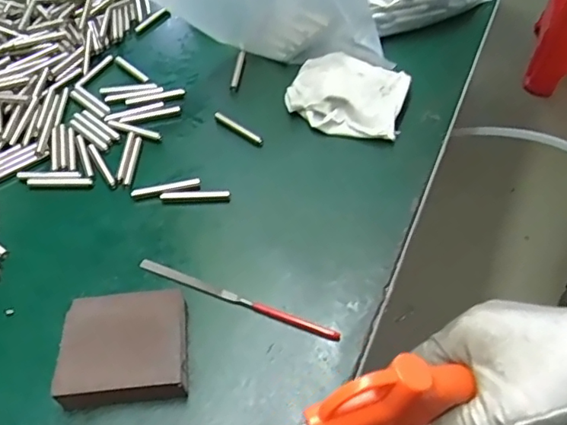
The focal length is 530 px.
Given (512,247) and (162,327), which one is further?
(512,247)

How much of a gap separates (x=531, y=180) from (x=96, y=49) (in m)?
1.010

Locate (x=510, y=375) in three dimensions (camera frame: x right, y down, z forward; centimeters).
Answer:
(10.8, 7.8, 25.9)

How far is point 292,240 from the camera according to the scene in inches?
16.87

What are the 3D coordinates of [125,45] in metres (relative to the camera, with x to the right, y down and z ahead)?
(-0.181, -0.190, 0.603)

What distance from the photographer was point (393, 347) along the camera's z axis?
1.239m

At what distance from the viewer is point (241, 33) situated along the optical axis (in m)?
0.564

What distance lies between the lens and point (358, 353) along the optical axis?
0.358m

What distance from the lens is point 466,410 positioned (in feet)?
0.883

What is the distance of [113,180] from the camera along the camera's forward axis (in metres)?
0.462

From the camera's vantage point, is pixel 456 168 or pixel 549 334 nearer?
pixel 549 334

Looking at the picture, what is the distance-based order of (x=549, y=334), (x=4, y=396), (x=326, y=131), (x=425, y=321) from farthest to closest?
(x=425, y=321), (x=326, y=131), (x=4, y=396), (x=549, y=334)

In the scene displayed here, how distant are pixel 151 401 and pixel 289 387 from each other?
9.1 cm

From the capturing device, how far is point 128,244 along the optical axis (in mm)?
422

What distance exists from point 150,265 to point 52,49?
0.320 m

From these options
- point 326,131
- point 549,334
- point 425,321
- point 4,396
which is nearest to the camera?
point 549,334

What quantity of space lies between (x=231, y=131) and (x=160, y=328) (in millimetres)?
220

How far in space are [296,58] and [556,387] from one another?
1.354ft

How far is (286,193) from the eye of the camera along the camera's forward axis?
1.512 feet

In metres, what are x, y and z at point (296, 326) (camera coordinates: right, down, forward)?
(0.009, 0.079, 0.371)

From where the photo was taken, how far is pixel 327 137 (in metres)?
0.492

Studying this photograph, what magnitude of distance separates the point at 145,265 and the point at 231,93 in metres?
0.215
